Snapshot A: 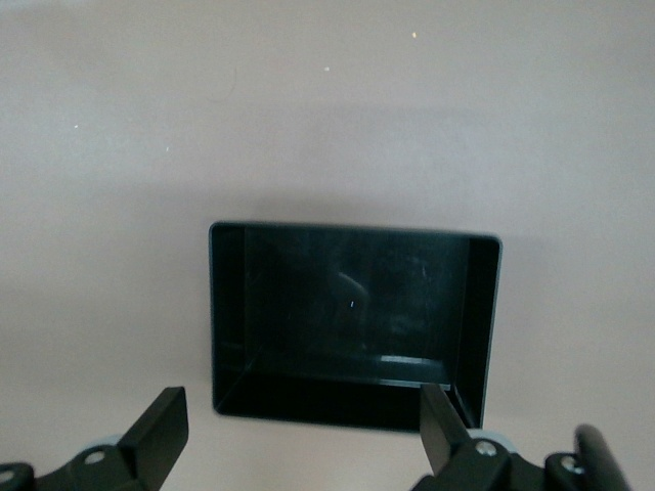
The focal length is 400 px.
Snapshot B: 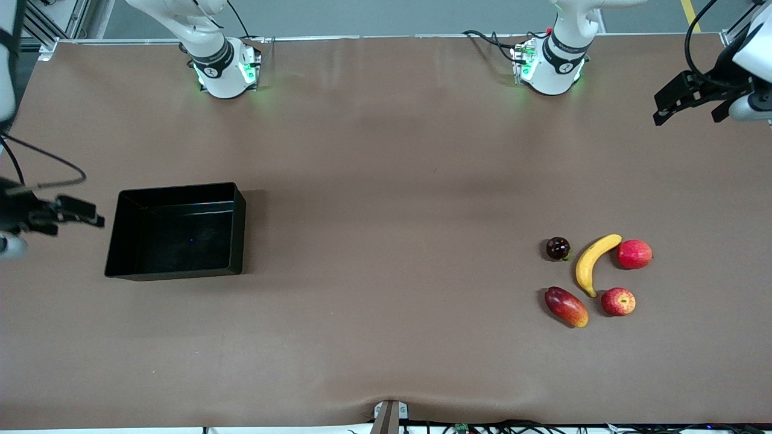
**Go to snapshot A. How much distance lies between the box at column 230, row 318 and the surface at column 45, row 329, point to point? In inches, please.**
12.8 inches

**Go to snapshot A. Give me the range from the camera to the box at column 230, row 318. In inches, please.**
20.8 inches

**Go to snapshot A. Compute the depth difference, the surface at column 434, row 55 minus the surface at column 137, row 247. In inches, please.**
-3.4 inches

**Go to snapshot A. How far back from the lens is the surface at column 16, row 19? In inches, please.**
21.4 inches

